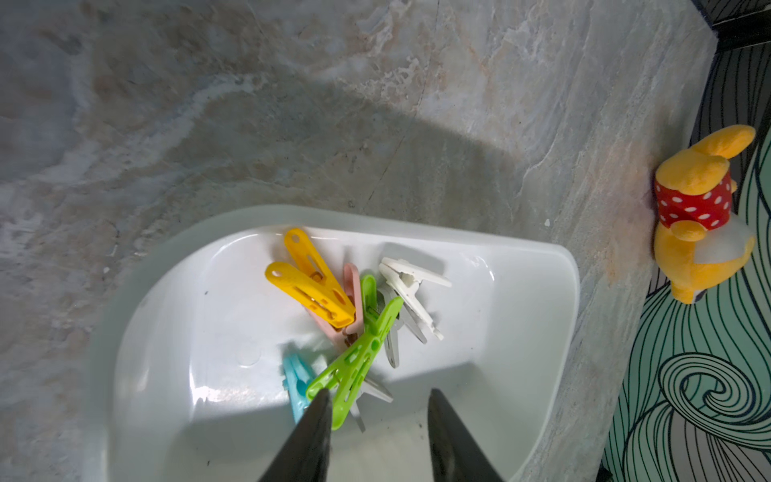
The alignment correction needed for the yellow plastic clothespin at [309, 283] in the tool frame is 36 mm to the left and 11 mm up.
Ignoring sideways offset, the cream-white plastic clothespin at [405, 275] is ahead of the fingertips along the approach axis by 93 mm.
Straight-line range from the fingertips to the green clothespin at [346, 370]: 66 mm.
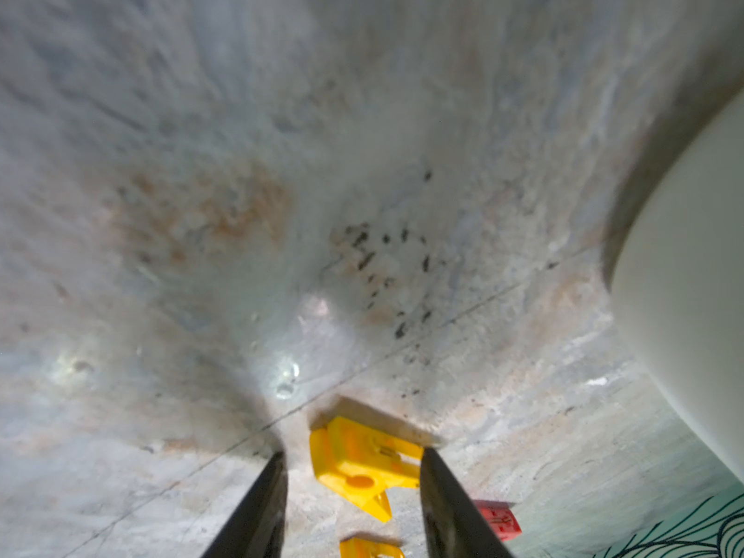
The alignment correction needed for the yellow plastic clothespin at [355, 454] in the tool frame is 0 mm to the right and 12 mm up.
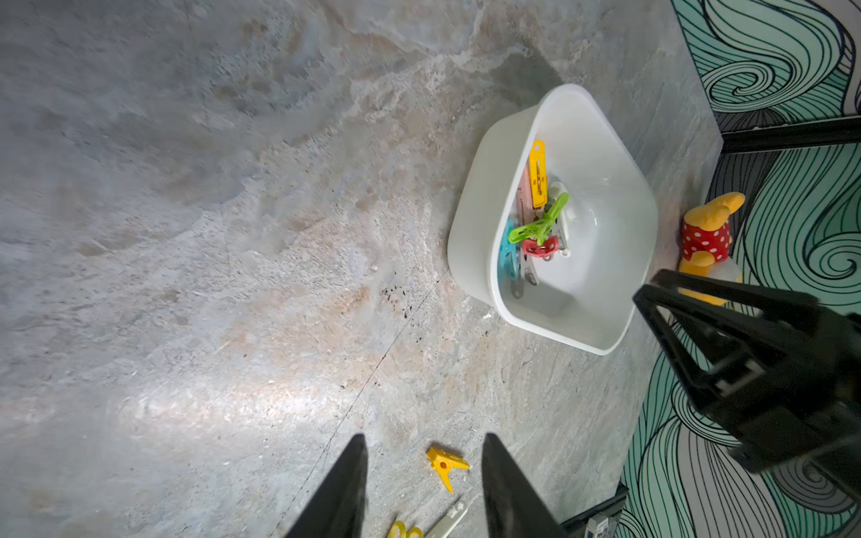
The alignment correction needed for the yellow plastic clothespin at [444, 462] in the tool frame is 18 mm to the right and 186 mm down.
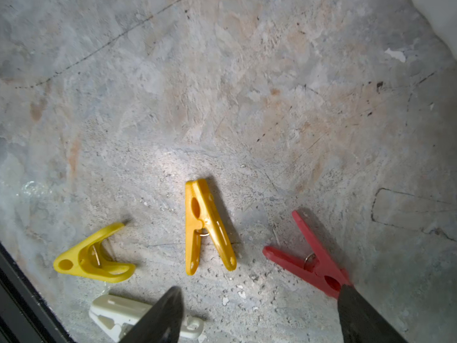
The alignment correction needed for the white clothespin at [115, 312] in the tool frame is 92 mm to the left and 45 mm down.
